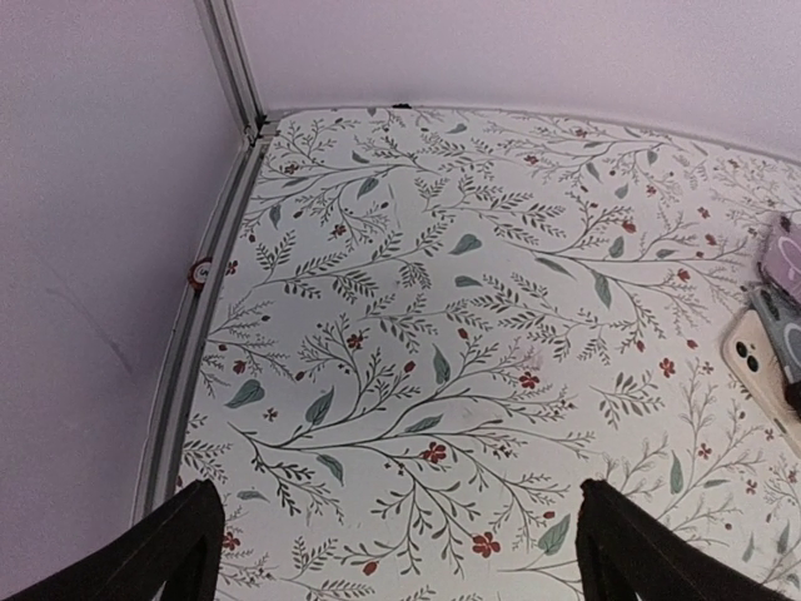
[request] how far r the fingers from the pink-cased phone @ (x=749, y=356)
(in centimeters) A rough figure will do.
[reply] 38 centimeters
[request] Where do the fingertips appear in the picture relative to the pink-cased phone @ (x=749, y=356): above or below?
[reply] below
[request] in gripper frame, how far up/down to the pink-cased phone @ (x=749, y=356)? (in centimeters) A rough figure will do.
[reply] 9 centimeters down
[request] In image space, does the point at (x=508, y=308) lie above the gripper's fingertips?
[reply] yes
